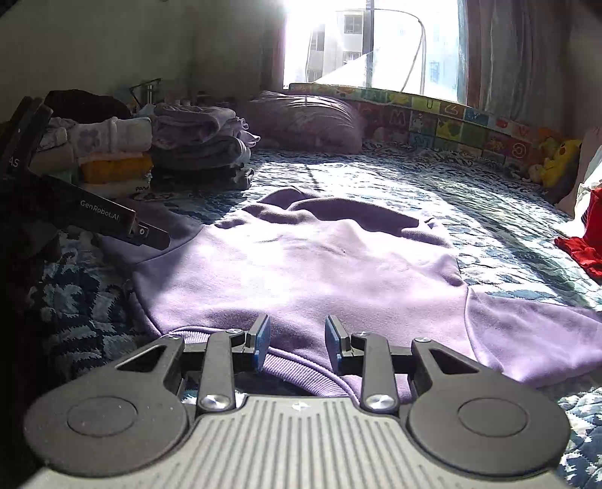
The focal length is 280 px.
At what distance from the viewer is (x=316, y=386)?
0.610 feet

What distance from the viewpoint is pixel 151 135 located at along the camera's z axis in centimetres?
53.4

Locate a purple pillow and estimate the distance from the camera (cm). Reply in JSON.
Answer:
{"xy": [305, 120], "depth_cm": 127.6}

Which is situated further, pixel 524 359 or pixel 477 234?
pixel 477 234

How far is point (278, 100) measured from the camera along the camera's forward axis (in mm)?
1296

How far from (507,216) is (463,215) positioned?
0.773 ft

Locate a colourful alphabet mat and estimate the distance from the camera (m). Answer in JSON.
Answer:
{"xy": [452, 120], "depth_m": 1.444}

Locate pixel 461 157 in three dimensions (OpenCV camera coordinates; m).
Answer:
(1.036, -0.614, 1.474)

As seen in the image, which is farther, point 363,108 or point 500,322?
point 363,108

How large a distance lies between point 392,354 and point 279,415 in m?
0.052

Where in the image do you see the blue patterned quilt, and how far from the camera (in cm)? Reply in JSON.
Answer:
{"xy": [376, 177], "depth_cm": 83.9}

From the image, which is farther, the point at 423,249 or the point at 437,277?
the point at 423,249

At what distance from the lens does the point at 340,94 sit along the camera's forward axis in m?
1.634

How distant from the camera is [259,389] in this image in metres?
0.190

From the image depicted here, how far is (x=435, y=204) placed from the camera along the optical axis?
24.62 inches

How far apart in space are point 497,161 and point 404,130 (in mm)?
682

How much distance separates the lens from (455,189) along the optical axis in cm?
84.3

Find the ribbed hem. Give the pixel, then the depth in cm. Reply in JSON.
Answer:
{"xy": [312, 371], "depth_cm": 20.0}

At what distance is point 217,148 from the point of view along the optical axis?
0.584 metres

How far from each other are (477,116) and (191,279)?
1869 millimetres

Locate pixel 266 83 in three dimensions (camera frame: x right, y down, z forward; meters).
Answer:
(-0.237, -1.288, 1.828)
